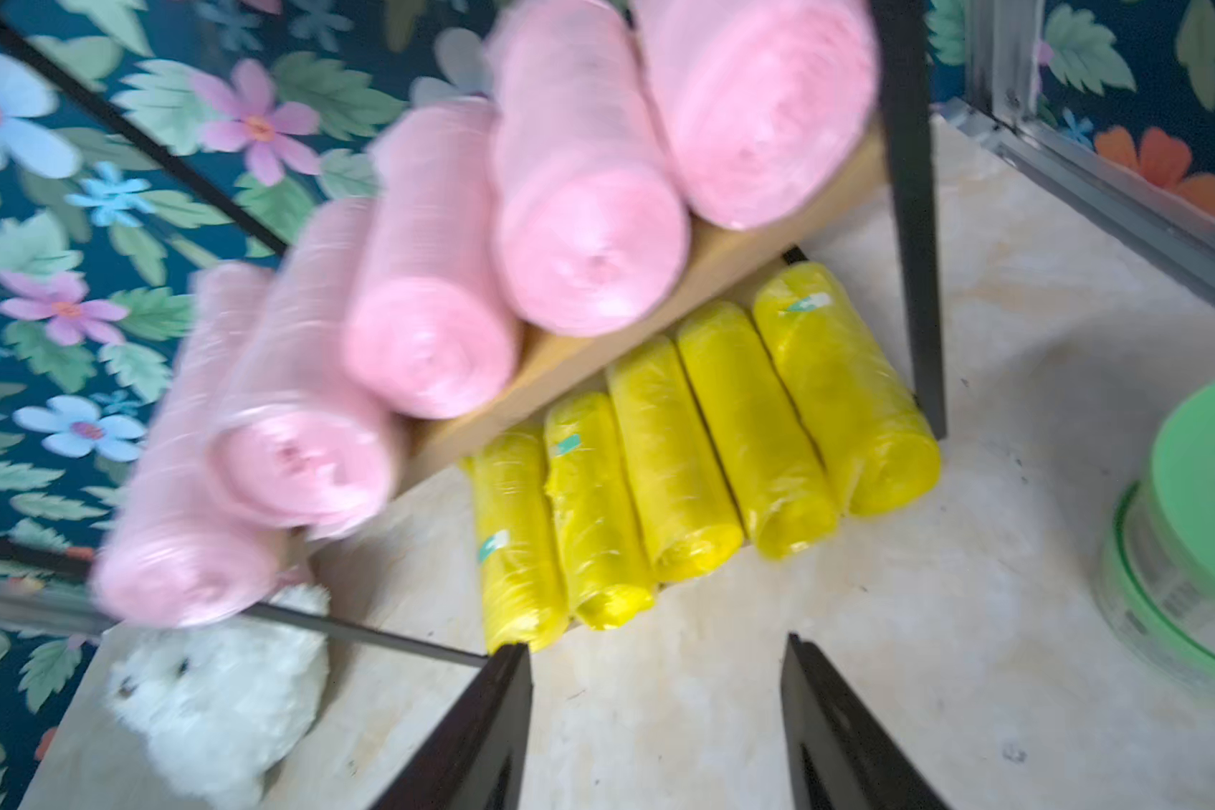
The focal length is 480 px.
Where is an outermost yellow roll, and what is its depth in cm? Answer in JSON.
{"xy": [860, 415], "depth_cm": 21.3}
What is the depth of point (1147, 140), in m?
0.297
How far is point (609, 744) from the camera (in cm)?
25.6
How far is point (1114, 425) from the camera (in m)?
0.215
